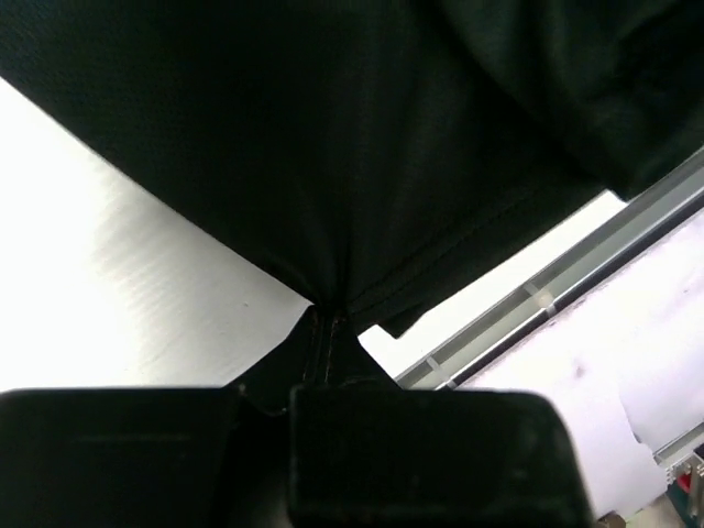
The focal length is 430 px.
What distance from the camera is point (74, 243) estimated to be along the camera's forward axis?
0.114 meters

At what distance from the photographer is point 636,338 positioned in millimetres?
276

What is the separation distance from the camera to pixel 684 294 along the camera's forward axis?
267mm

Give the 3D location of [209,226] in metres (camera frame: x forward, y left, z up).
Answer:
(0.123, 0.038, 0.012)

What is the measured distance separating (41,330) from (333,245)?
9.0 centimetres

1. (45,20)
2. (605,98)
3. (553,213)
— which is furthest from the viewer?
(553,213)

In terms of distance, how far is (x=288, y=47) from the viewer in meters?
0.103

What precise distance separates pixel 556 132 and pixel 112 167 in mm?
142

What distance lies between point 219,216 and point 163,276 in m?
0.027

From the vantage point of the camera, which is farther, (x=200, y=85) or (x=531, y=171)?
(x=531, y=171)

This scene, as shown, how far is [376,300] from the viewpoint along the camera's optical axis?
0.513ft

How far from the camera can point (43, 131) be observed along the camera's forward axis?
3.84 inches

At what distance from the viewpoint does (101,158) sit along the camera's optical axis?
0.347 ft

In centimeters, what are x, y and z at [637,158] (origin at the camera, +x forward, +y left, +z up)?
(16.3, -11.2, 4.2)

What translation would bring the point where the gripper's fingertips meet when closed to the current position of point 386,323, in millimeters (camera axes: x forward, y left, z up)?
(29, -23, -6)

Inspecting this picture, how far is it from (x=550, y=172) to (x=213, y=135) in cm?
12.3

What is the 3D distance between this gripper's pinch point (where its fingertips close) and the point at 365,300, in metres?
0.015

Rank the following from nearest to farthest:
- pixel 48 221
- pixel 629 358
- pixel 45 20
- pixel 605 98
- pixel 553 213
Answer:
pixel 45 20, pixel 48 221, pixel 605 98, pixel 553 213, pixel 629 358

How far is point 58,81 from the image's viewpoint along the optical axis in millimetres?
91

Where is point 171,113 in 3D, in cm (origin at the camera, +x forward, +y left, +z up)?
(10.3, 4.1, 3.7)

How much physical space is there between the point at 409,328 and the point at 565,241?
0.272ft

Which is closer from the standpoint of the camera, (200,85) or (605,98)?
(200,85)

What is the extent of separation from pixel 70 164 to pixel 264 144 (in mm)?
47

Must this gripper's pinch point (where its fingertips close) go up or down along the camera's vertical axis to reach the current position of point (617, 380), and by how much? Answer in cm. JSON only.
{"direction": "down", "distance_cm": 6.3}

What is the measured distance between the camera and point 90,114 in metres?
0.097

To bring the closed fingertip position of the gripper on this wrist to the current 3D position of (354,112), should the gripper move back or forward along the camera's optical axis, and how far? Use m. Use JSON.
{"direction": "back", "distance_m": 0.031}

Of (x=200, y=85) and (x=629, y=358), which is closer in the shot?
(x=200, y=85)
